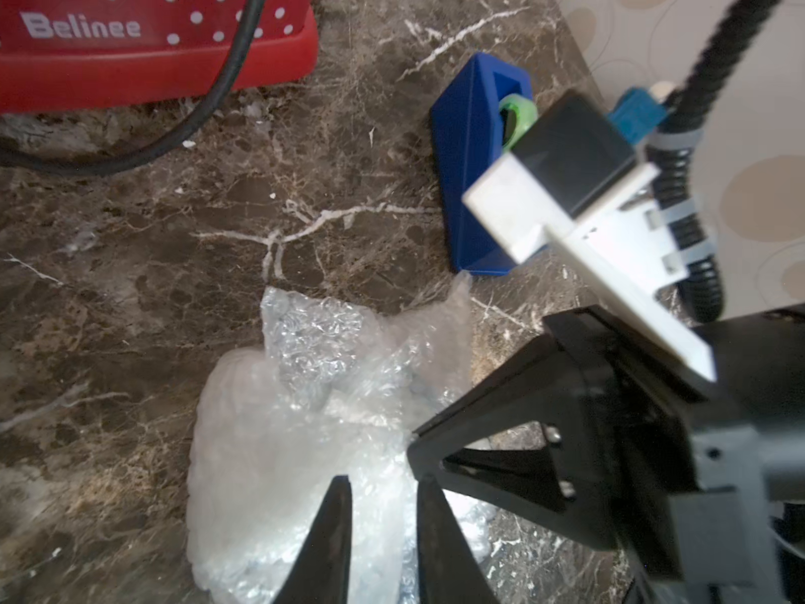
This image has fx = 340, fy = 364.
Is the gripper's aim off the bubble wrap at (312, 407) by no more than 2.2 centimetres? Yes or no?
Answer: No.
How far forward until the jaws are level with the bubble wrap at (312, 407)?
Answer: 5.3 centimetres.
